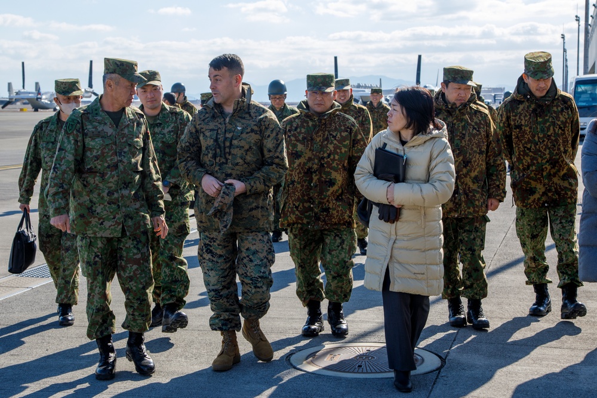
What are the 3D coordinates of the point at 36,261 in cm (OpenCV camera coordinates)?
(-308, 74, 873)

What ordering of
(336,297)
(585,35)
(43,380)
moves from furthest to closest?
1. (585,35)
2. (336,297)
3. (43,380)

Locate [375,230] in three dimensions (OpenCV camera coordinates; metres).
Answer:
(0.48, 0.19, 4.63)

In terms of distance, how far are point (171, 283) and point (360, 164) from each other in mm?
2223

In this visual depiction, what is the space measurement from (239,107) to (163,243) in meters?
1.62

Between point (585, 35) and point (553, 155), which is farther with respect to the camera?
point (585, 35)

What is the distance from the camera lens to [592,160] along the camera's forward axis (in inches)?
206

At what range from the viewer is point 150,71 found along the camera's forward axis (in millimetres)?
6406

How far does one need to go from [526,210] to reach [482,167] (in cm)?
74

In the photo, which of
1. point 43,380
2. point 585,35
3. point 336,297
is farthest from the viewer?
point 585,35

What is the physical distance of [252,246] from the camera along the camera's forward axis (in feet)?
16.8

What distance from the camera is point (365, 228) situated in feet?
29.5

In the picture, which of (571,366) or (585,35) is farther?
(585,35)

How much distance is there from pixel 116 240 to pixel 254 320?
43.2 inches

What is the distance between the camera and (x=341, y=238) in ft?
19.1

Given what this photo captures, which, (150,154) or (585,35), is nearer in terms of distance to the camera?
(150,154)

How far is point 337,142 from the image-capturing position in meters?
5.80

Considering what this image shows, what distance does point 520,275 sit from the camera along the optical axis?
775 centimetres

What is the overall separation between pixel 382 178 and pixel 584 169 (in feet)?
5.40

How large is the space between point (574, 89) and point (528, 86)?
2748 centimetres

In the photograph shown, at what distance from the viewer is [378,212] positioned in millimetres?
4582

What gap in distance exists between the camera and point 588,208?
534 cm

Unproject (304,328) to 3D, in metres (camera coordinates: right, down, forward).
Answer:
(0.05, 1.01, 5.77)
